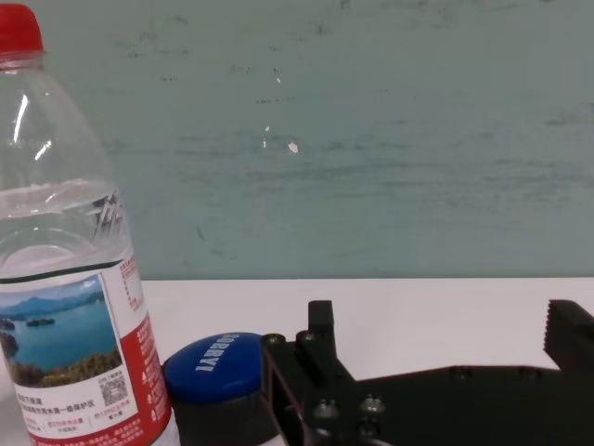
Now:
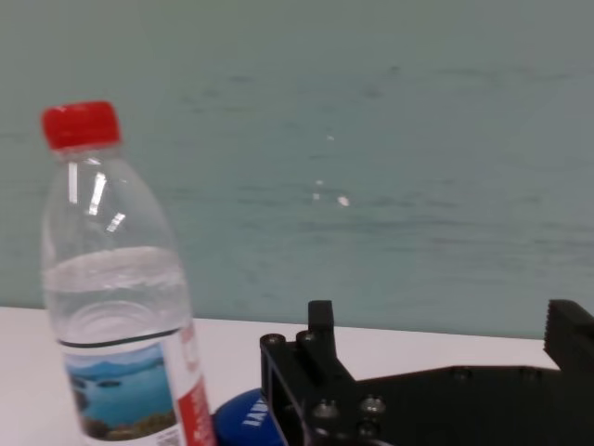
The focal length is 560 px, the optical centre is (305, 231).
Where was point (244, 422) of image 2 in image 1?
[197, 368]
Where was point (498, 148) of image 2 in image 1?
[449, 86]
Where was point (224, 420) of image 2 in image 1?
[175, 368]
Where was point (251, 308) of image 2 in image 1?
[200, 265]
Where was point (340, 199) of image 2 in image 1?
[288, 145]
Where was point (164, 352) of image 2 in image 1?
[103, 286]
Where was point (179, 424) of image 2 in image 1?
[124, 365]
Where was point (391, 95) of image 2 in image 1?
[339, 33]
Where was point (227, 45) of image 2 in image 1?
out of view
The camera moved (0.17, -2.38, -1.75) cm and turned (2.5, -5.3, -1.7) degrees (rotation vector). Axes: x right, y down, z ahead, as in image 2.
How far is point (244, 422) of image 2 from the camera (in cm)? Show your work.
Same point in image 1: (197, 368)
Lens distortion: small
Corrected for the turn = (197, 368) rotated by (-2.5, 5.3, 1.7) degrees = (245, 390)
Parallax in y = 390 - 422 = -32 px
Pixels from centre = 390 - 231 = 159 px
Depth = (focal length * move down - pixels from centre * move ahead) / parallax = (560 * (-2.38) - 159 * (-1.75)) / (-32) = (-1332.8 - (-278.25)) / (-32) = -1054.55 / (-32) = 33.0 cm
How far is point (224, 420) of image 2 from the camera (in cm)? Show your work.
Same point in image 1: (175, 368)
Lens distortion: small
Corrected for the turn = (175, 368) rotated by (-2.5, 5.3, 1.7) degrees = (223, 388)
Parallax in y = 388 - 420 = -32 px
Pixels from centre = 388 - 231 = 157 px
Depth = (focal length * move down - pixels from centre * move ahead) / parallax = (560 * (-2.38) - 157 * (-1.75)) / (-32) = (-1332.8 - (-274.75)) / (-32) = -1058.05 / (-32) = 33.1 cm
